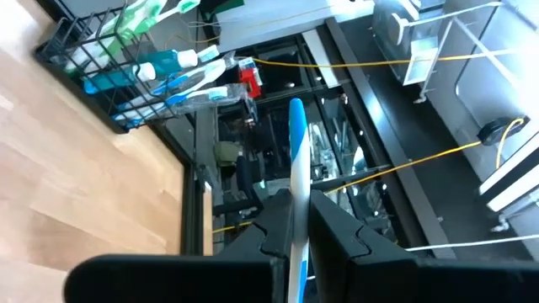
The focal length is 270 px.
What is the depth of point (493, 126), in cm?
264.5
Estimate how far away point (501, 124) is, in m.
2.604
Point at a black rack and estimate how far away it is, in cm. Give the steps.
Pixel: (72, 33)
Edge pixels: (82, 18), (122, 133)
Span in the image = √((122 - 82)² + (133 - 18)²) = 122 px
Physical span ≈ 16.3 cm
Depth = focal length · physical span / span in the image = 270 · 16.3 / 122 = 36.1 cm
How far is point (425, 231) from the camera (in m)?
2.939
